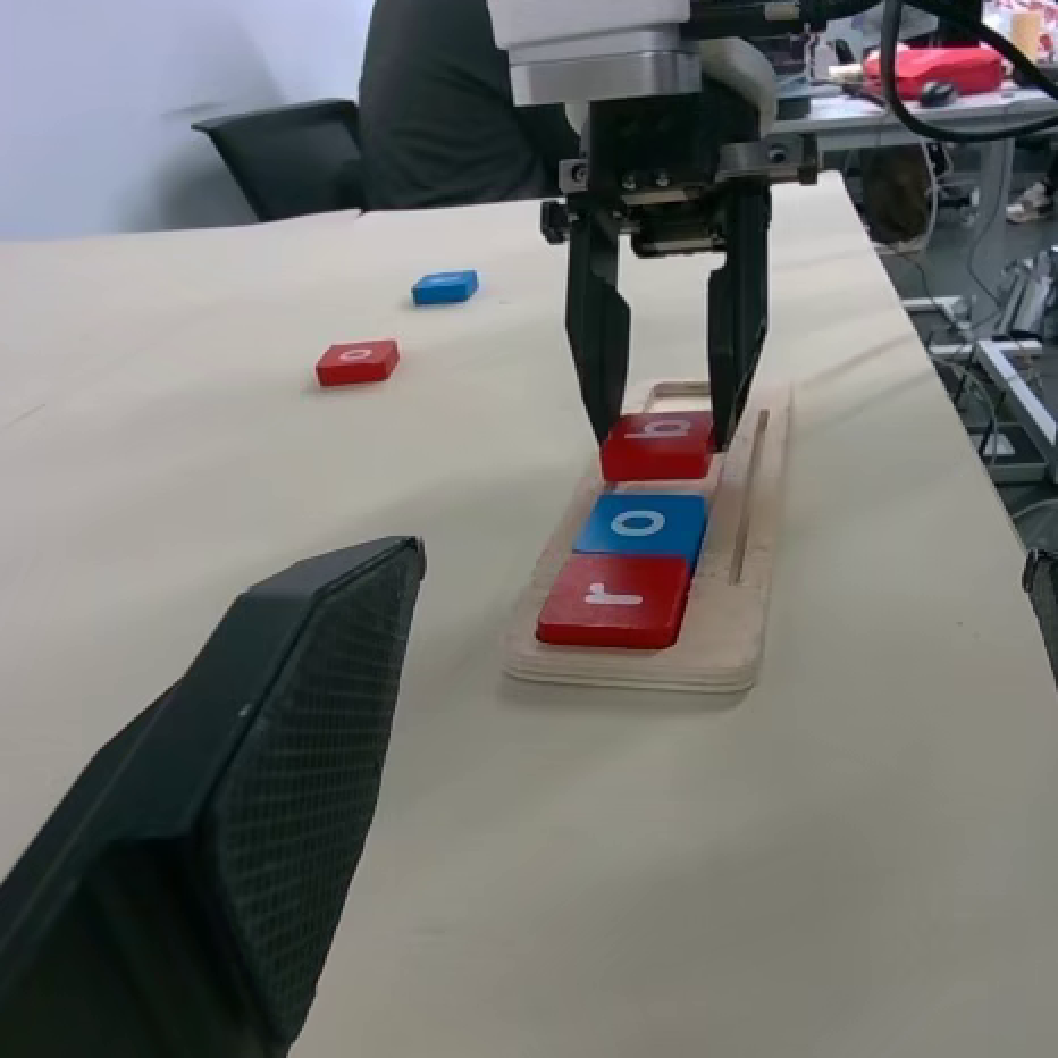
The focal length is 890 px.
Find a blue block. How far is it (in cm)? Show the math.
Position in the image: (630, 523)
Endpoints: (590, 517), (702, 533)
Apparent span = sqrt((702 - 590)^2 + (533 - 517)^2) = 113 px
True span ≈ 3.0 cm
Depth = focal length * true span / apparent span = 890 * 3.0 / 113 = 23.6 cm
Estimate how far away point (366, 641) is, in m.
0.083
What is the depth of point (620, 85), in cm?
18.6
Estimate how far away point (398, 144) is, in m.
1.044
